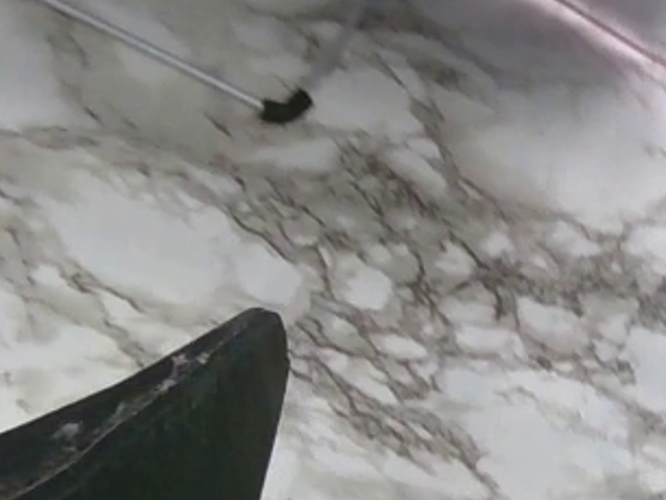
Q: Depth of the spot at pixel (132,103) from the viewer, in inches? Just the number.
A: 18.3
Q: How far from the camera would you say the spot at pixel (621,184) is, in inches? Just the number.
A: 19.2
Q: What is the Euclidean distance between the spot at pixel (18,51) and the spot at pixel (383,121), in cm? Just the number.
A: 16.5
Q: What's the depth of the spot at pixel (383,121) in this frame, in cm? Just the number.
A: 48.1
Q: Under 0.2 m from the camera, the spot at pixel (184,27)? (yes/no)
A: No
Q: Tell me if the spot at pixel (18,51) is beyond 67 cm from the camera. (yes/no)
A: No
